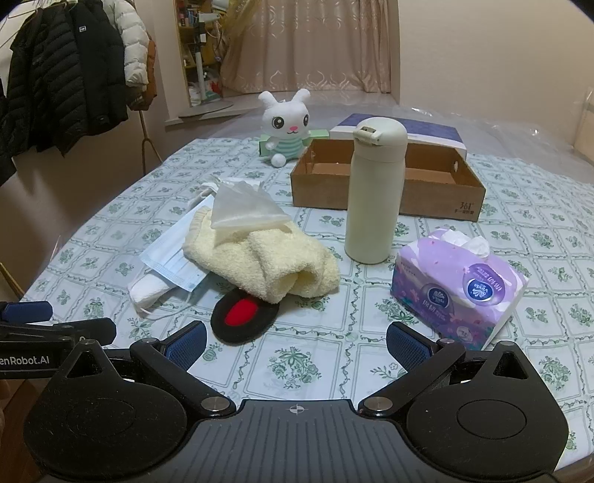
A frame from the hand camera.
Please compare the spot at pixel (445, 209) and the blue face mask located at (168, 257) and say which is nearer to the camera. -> The blue face mask located at (168, 257), it seems.
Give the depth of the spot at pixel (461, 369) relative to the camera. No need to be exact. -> It's 74 mm away.
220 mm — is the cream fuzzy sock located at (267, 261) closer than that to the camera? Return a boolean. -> false
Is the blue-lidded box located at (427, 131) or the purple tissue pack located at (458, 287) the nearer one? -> The closer one is the purple tissue pack.
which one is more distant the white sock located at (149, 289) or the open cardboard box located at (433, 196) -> That's the open cardboard box.
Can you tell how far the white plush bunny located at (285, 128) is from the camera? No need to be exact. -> About 582 mm from the camera.
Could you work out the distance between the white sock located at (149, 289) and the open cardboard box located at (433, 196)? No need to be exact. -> Approximately 437 mm.
